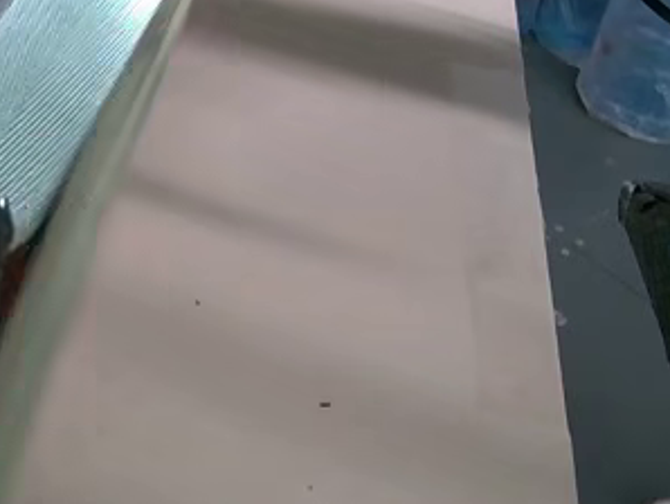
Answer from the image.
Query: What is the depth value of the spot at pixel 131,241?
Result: 27.5 centimeters
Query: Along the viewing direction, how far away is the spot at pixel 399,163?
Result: 33.4 centimeters
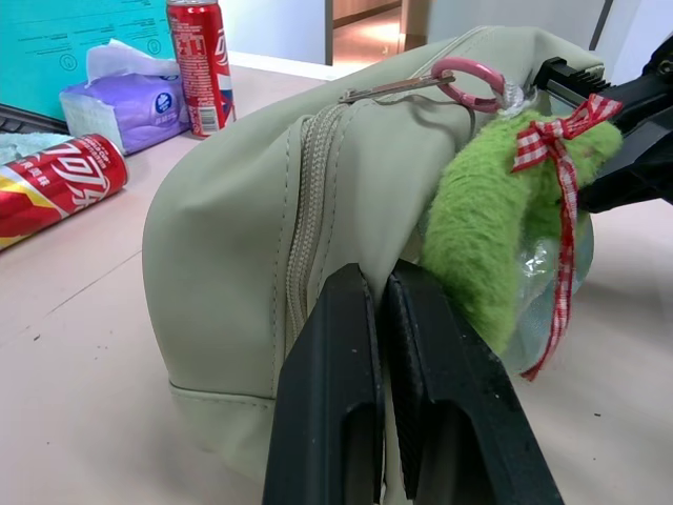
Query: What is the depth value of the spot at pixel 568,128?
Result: 9.1 centimeters
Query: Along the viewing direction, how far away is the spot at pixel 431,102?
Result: 10.9 centimeters
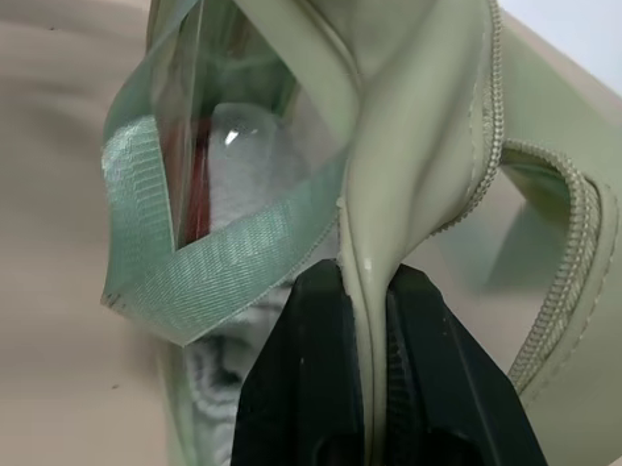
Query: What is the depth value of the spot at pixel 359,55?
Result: 12.0 centimeters
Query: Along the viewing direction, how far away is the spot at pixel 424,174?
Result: 9.0 centimeters
